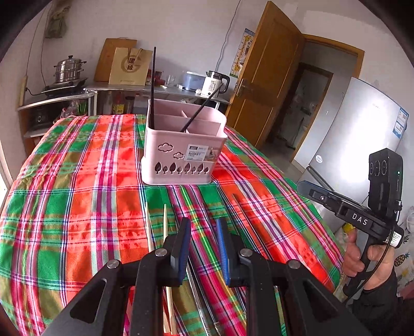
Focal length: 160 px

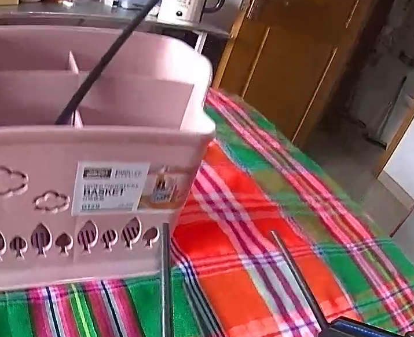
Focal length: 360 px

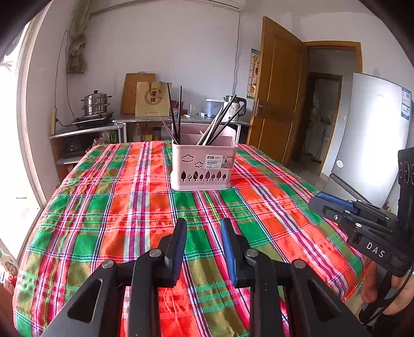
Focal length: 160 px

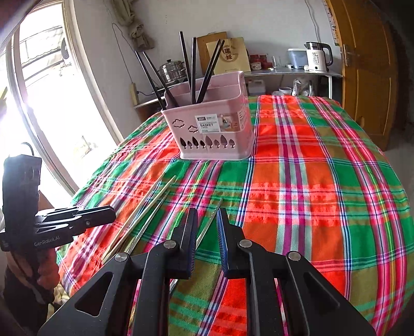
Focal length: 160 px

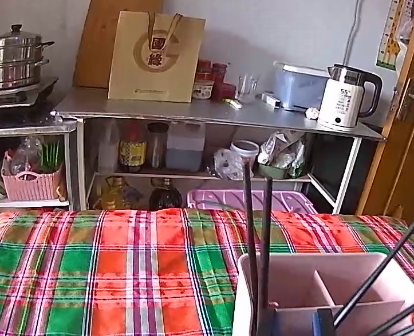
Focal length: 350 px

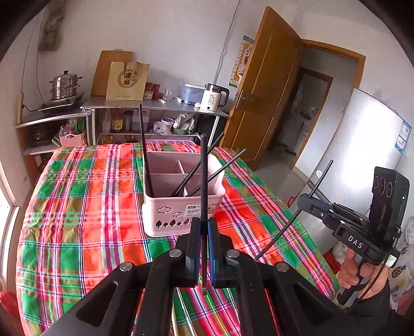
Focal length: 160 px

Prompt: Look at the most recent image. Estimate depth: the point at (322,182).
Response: Approximately 85.7 centimeters

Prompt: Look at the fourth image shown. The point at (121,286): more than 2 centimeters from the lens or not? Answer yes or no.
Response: Yes

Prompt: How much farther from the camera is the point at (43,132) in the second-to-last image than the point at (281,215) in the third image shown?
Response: 70.7 centimeters

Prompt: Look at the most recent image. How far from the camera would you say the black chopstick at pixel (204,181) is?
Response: Approximately 11.7 centimeters

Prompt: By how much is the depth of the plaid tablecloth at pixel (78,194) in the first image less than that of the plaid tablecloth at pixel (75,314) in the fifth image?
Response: 15.4 centimeters

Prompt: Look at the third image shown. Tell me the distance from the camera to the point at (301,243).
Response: Approximately 25.0 centimeters

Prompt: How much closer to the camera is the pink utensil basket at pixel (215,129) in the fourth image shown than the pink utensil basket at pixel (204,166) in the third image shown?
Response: 9.9 centimeters

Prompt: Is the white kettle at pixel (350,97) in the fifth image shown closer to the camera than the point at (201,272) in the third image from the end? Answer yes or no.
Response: No

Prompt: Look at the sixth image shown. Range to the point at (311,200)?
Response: Approximately 17.0 centimeters

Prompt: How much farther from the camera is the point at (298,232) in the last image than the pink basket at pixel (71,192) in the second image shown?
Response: 22.9 centimeters

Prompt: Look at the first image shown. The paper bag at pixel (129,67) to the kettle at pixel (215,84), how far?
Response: Approximately 71.2 centimeters

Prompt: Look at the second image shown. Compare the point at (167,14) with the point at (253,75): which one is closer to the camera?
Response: The point at (167,14)

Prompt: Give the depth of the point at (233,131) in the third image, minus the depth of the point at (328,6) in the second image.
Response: -108.5 centimeters

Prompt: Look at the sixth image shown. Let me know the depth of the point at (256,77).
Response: Approximately 116.5 centimeters

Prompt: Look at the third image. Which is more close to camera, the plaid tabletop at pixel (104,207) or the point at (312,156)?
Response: The plaid tabletop at pixel (104,207)

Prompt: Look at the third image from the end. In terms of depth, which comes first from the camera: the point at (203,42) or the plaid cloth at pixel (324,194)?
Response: The plaid cloth at pixel (324,194)

